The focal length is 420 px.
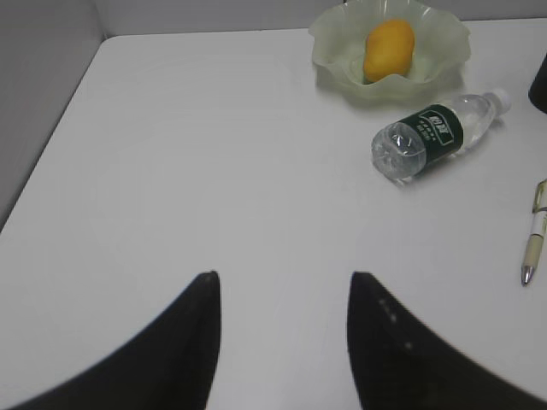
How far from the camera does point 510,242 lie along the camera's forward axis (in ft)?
1.30

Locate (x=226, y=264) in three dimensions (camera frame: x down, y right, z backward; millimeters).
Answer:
(70, -45, -395)

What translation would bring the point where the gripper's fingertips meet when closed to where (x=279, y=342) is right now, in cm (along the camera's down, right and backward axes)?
(8.9, 0.2, -22.4)

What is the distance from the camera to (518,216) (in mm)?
416

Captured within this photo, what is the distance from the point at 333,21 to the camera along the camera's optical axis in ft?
1.97

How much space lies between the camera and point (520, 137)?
0.49 m

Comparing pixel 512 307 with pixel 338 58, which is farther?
pixel 338 58

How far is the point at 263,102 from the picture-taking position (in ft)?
1.83

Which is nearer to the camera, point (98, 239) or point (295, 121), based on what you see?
point (98, 239)

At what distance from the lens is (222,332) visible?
1.153ft

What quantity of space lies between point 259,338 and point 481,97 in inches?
14.01

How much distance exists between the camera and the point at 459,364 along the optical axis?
0.07 metres

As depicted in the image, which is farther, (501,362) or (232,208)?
(232,208)

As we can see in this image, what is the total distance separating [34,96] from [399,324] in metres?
0.54

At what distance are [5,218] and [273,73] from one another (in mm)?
379

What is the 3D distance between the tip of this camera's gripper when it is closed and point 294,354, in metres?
0.24

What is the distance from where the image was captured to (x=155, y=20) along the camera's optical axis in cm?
67.7

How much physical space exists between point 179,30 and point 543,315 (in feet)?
2.04

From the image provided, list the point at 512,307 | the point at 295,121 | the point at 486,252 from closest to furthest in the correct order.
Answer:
the point at 512,307 < the point at 486,252 < the point at 295,121

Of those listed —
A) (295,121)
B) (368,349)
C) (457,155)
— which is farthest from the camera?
(295,121)

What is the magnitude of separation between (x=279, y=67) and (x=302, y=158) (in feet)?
0.63

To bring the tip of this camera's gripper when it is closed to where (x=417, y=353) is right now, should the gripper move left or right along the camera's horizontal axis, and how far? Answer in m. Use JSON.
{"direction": "right", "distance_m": 0.024}

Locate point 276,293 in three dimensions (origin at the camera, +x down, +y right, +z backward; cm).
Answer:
(9.2, 0.2, -37.3)

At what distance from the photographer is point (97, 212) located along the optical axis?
445 millimetres

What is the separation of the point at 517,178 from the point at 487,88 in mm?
163

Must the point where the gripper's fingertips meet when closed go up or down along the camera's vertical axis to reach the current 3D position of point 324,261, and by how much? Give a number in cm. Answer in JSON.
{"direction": "down", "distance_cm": 3.2}

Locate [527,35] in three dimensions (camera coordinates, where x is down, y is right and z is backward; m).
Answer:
(-0.233, 0.383, -0.639)
